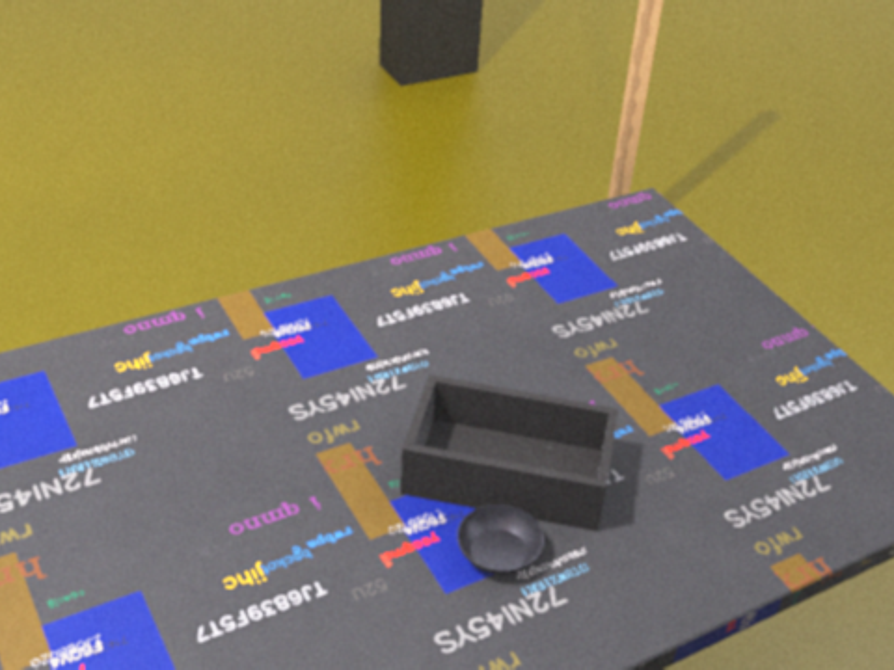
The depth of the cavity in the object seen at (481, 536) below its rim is 2 cm.
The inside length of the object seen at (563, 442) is 18 cm.
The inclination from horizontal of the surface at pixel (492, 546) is 0°.
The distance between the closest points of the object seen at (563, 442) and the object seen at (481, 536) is 1 cm.
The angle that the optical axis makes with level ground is 39°.
